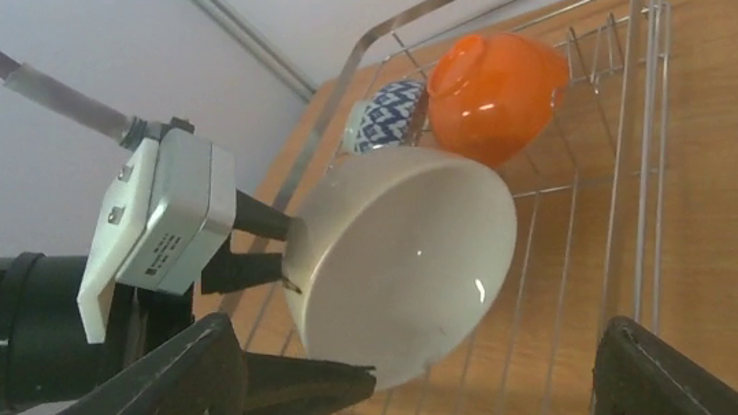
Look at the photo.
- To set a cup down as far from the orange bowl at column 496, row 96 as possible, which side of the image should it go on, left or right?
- Left.
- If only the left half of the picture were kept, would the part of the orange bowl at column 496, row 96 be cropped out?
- Yes.
